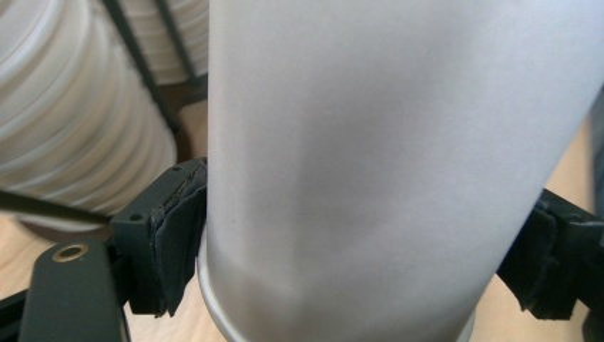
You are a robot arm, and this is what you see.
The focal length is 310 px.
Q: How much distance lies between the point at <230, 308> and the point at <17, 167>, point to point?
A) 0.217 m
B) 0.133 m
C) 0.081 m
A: C) 0.081 m
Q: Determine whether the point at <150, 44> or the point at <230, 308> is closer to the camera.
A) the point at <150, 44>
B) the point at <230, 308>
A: B) the point at <230, 308>
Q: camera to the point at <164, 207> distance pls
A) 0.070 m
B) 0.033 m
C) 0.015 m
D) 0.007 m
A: A) 0.070 m
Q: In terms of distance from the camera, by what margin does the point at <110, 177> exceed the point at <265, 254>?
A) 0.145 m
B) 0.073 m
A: B) 0.073 m
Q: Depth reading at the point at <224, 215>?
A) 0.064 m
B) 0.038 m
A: A) 0.064 m
